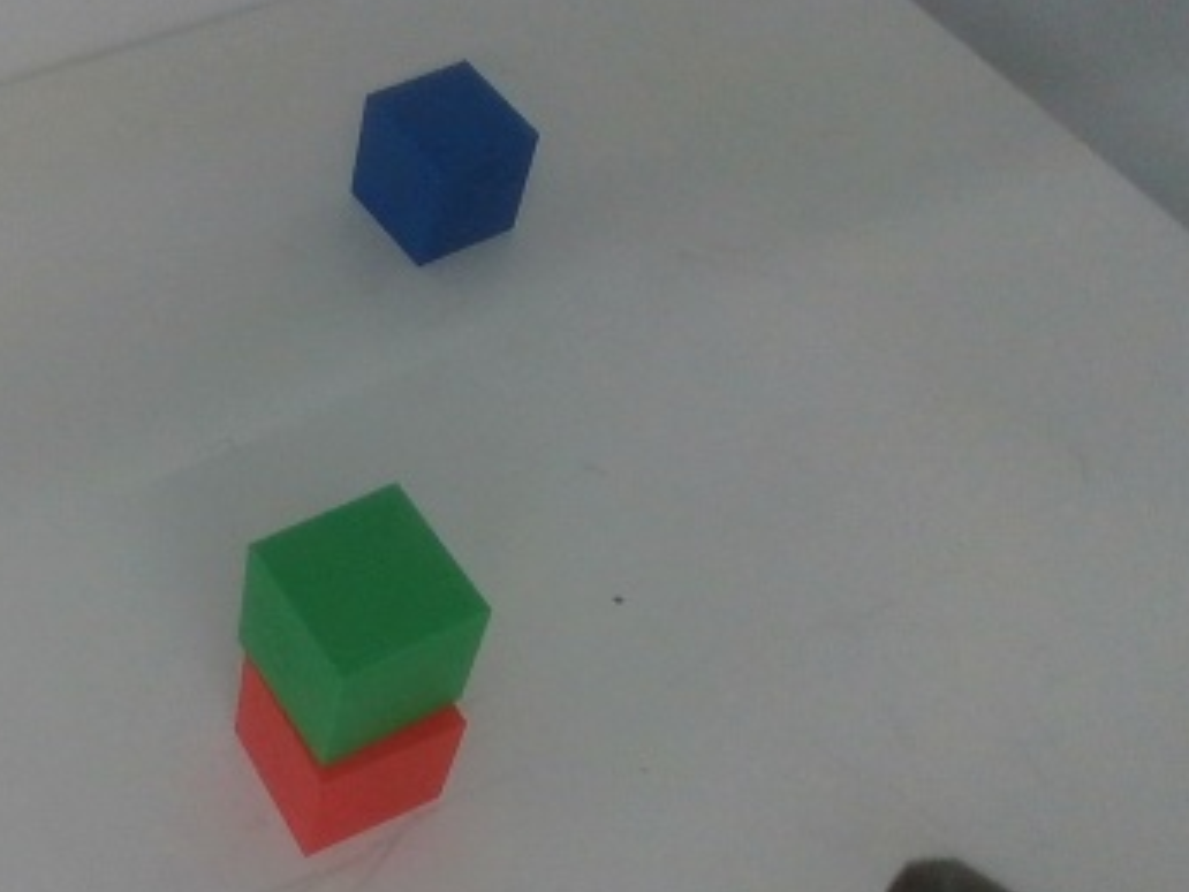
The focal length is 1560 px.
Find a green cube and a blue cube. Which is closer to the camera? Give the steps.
Green cube: at (368, 613), depth ≈ 43.6 cm
Blue cube: at (444, 157), depth ≈ 61.4 cm
Depths: 43.6 < 61.4
Closer to the camera: green cube
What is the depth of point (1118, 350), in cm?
66.9
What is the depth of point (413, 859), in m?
0.51
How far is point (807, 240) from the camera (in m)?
0.69
